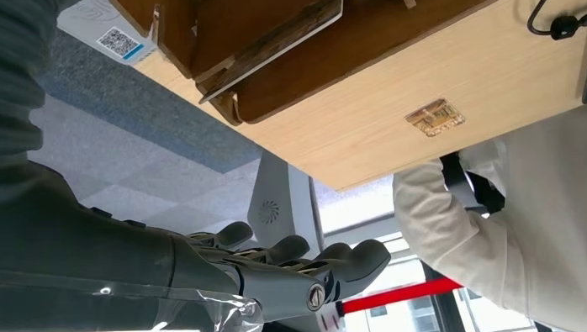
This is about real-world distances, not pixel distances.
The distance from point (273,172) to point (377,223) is 7.3 feet.
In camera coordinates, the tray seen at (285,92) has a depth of 0.6 feet.
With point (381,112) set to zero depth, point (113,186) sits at 5.9 feet.
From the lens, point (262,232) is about 4.5 feet away.
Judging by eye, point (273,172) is 4.7 feet from the camera.
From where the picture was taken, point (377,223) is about 11.2 feet away.
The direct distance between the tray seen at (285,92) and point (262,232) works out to 4.0 feet.
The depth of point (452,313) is 9.5 feet.
